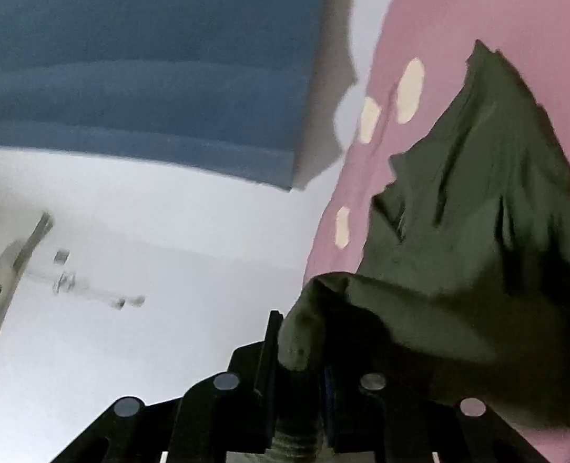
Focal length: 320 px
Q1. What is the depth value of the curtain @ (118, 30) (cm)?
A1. 64.7 cm

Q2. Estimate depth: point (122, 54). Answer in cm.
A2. 70.3 cm

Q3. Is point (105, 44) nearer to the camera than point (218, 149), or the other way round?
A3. Point (105, 44)

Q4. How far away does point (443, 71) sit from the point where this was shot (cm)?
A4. 30.6 cm

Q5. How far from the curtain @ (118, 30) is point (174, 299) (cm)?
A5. 116.1 cm

